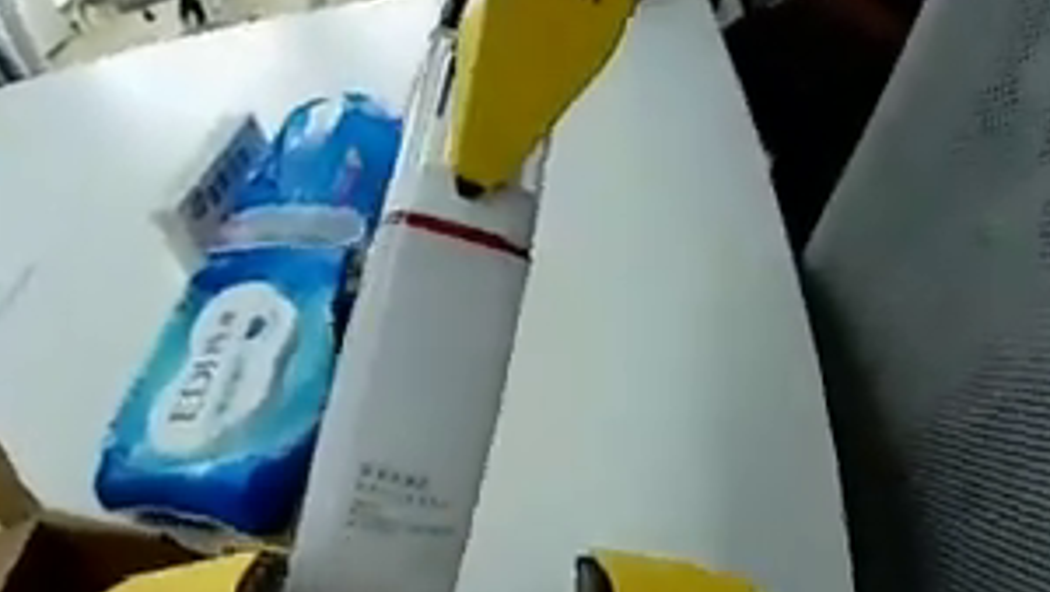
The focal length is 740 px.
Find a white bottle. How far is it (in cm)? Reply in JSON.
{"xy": [411, 425], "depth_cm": 12.0}
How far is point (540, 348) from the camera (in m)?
0.378
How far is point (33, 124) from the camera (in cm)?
84.2
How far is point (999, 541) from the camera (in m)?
0.188
